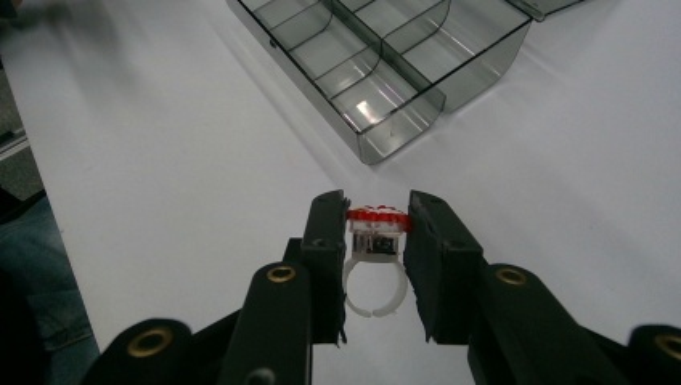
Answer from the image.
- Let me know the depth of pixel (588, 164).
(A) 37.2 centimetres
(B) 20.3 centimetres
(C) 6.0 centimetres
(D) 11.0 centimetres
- B
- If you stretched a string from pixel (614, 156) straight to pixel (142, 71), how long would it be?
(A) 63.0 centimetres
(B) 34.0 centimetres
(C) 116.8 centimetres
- B
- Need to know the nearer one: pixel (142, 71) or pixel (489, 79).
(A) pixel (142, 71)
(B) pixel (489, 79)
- B
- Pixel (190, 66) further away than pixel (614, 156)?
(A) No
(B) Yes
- B
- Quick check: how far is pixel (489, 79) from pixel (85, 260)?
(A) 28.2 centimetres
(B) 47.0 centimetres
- A
